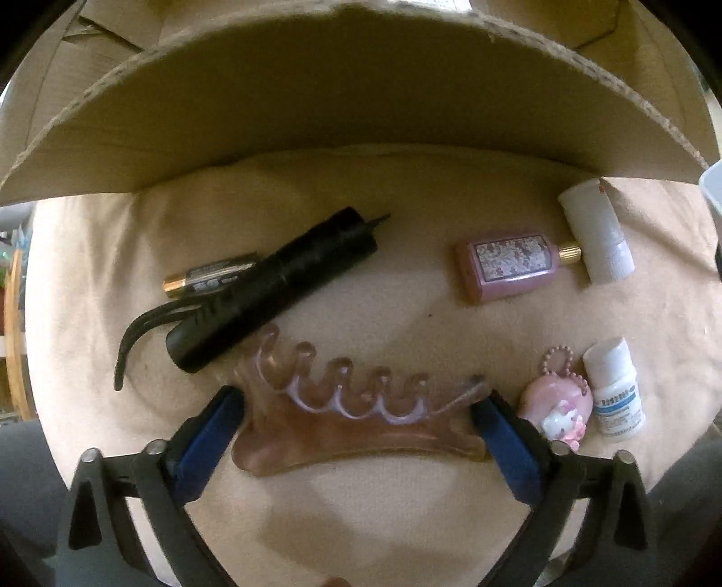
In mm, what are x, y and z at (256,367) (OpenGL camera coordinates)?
(-37, -22, -96)

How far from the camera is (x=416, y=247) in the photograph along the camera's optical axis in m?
0.101

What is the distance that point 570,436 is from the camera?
7.7cm

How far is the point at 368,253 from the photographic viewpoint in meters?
0.094

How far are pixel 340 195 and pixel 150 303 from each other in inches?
3.75

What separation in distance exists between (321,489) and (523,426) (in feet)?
0.264

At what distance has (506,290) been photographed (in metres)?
0.093

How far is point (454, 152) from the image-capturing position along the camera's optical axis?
0.103 metres

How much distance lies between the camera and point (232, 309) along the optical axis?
8.8cm

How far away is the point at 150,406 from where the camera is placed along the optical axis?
9.7 cm

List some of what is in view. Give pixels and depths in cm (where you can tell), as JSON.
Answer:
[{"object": "pink rectangular perfume bottle", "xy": [510, 268], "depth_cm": 9.1}, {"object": "black cylindrical flashlight", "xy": [275, 286], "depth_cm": 8.9}, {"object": "small white pill bottle", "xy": [616, 390]}]

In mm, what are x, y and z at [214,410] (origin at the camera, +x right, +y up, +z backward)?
(-50, -35, -82)

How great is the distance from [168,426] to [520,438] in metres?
0.140

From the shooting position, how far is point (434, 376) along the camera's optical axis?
97 mm

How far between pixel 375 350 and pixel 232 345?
2.04 inches
